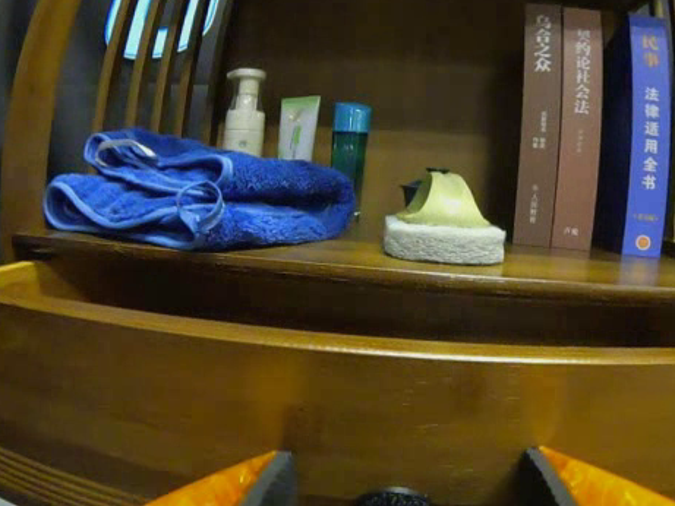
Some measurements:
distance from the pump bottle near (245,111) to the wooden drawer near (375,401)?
43.1 centimetres.

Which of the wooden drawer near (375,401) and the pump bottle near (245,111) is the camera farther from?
The pump bottle.

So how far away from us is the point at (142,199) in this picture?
27.4 centimetres.

